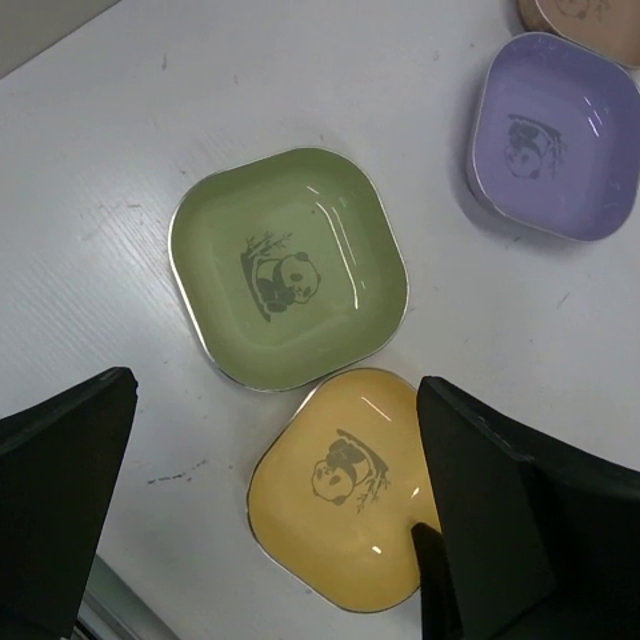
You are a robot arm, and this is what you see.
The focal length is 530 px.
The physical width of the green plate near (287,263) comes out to 5.6 inches.
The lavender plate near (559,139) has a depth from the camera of 16.4 inches.
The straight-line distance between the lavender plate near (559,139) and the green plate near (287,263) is 9.8 inches.
